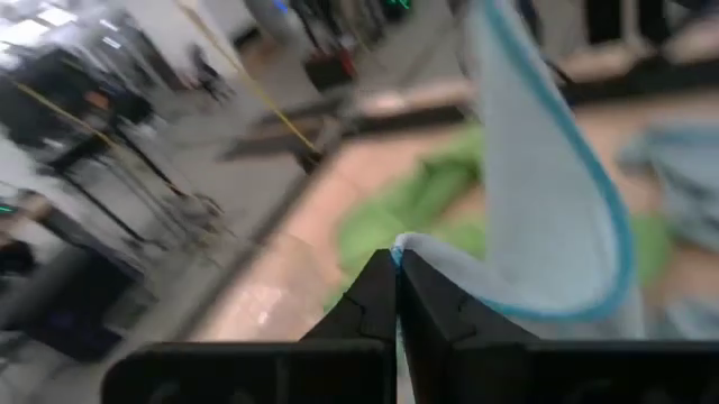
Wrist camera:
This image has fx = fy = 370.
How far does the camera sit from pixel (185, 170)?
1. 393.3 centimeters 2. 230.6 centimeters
1
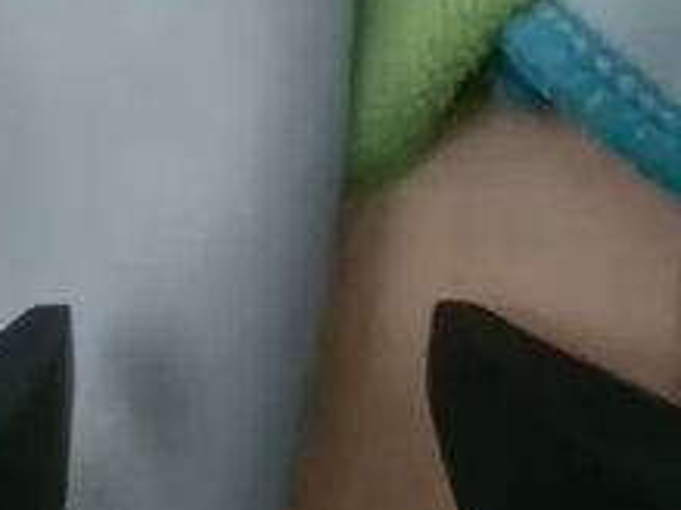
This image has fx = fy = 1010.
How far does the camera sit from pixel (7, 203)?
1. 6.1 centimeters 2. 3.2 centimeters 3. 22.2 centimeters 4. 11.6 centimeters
4
